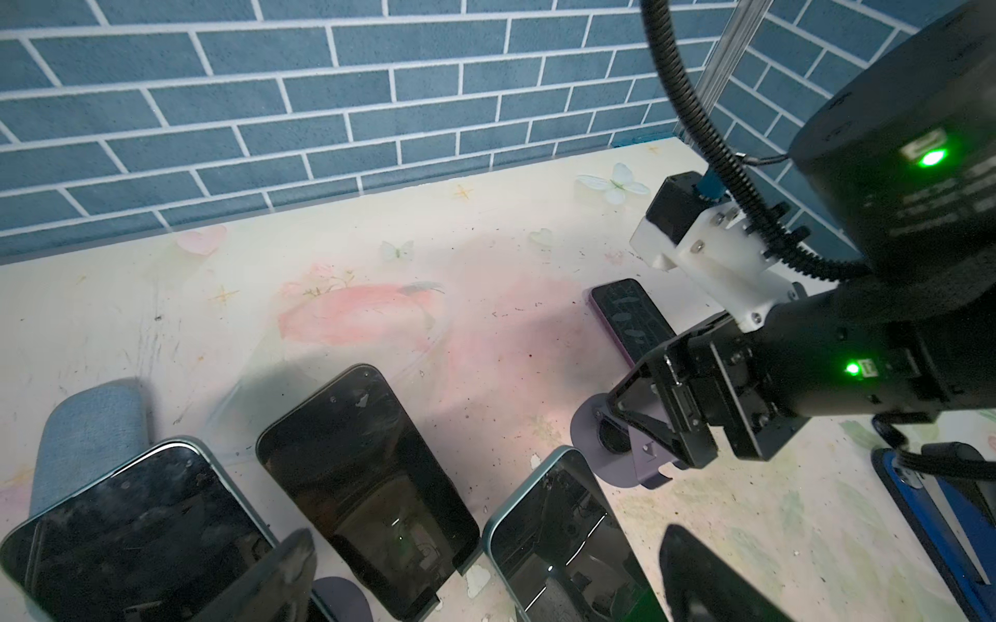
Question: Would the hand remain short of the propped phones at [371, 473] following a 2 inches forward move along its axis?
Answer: yes

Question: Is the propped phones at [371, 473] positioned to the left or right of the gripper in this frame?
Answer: left

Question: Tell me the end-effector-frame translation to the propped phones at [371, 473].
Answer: 2.5 inches left, 2.6 inches down, 3.5 inches forward

